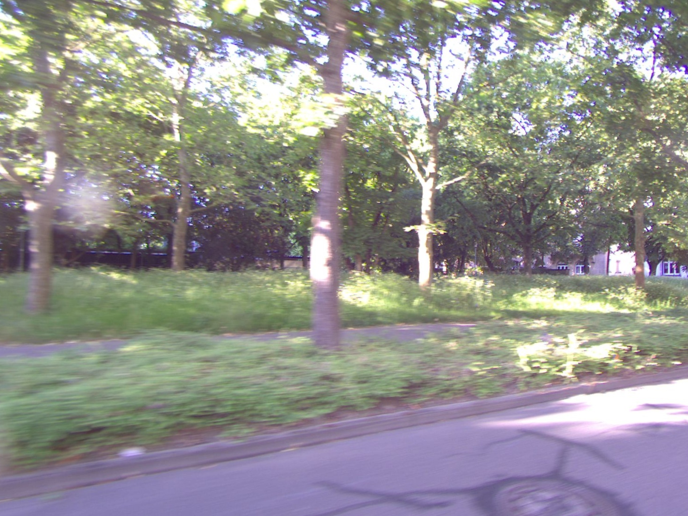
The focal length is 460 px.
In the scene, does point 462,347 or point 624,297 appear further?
point 624,297

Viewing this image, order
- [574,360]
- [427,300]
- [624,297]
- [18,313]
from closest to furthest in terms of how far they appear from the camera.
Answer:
[574,360], [18,313], [427,300], [624,297]

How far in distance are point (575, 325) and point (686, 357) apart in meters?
2.04

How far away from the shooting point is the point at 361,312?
11.2 metres

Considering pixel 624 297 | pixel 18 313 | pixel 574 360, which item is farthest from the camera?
pixel 624 297

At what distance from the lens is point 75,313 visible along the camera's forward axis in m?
9.13

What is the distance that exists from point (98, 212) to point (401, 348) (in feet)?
39.5

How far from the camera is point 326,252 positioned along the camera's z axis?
19.8ft

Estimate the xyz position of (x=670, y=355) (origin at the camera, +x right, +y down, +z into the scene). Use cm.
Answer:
(565, 162, 742)

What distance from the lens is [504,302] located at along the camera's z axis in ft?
45.0

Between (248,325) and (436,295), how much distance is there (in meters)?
5.65

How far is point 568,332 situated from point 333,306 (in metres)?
4.07

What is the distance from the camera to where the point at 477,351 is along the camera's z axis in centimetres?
666

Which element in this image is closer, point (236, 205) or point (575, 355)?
point (575, 355)

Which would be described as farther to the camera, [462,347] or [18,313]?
[18,313]

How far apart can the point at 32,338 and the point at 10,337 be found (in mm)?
304

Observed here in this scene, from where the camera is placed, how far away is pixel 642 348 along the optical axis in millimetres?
7050

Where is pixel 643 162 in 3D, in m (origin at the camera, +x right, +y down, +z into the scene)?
(8.27, -2.54, 12.04)

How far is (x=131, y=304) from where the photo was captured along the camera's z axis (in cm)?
889

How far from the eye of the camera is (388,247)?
17925 millimetres

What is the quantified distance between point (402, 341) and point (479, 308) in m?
6.19

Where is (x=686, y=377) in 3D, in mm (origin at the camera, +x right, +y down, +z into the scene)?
(5321, 1780, 6625)

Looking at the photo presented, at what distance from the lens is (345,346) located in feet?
21.6
